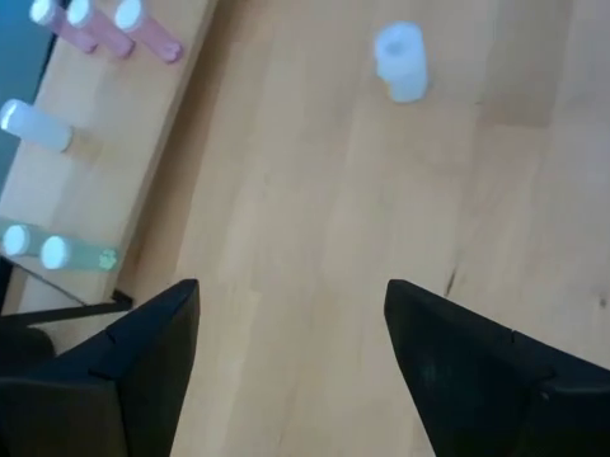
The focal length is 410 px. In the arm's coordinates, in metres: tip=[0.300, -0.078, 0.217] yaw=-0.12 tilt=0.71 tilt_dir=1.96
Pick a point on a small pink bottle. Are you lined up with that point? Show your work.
Small pink bottle: pixel (136, 23)
Spot straight below the gripper: (384, 326)
Gap right in the image ~ -0.162 m
Gap up in the image ~ 0.238 m
Image right, in the arm's axes = (cos(yaw), sin(yaw)) = (cos(-0.12), sin(-0.12)) = (0.993, -0.120)
Image up, in the arm's axes = (-sin(yaw), cos(yaw)) = (0.120, 0.993)
Move = gap right * image right + gap up * image up = -0.162 * (0.993, -0.120) + 0.238 * (0.120, 0.993) = (-0.132, 0.256) m
Target = tip + move = (0.300, -0.078) + (-0.132, 0.256) = (0.168, 0.178) m
Distance to move = sqrt((-0.132)**2 + 0.256**2) = 0.288 m
Lined up (within 0.02 m)? 0.288 >= 0.02, so no
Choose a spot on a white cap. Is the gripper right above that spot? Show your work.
White cap: pixel (56, 246)
Spot straight below the gripper: (384, 326)
Gap right in the image ~ -0.235 m
Gap up in the image ~ 0.062 m
Image right, in the arm's axes = (cos(yaw), sin(yaw)) = (cos(-0.12), sin(-0.12)) = (0.993, -0.120)
Image up, in the arm's axes = (-sin(yaw), cos(yaw)) = (0.120, 0.993)
Move = gap right * image right + gap up * image up = -0.235 * (0.993, -0.120) + 0.062 * (0.120, 0.993) = (-0.226, 0.090) m
Target = tip + move = (0.300, -0.078) + (-0.226, 0.090) = (0.074, 0.012) m
Distance to move = sqrt((-0.226)**2 + 0.090**2) = 0.243 m
Lined up (within 0.02 m)? 0.243 >= 0.02, so no
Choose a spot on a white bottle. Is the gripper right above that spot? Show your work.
White bottle: pixel (398, 42)
Spot straight below the gripper: (384, 326)
Gap right in the image ~ 0.033 m
Gap up in the image ~ 0.186 m
Image right, in the arm's axes = (cos(yaw), sin(yaw)) = (cos(-0.12), sin(-0.12)) = (0.993, -0.120)
Image up, in the arm's axes = (-sin(yaw), cos(yaw)) = (0.120, 0.993)
Move = gap right * image right + gap up * image up = 0.033 * (0.993, -0.120) + 0.186 * (0.120, 0.993) = (0.055, 0.181) m
Target = tip + move = (0.300, -0.078) + (0.055, 0.181) = (0.355, 0.103) m
Distance to move = sqrt(0.055**2 + 0.181**2) = 0.189 m
Lined up (within 0.02 m)? 0.189 >= 0.02, so no
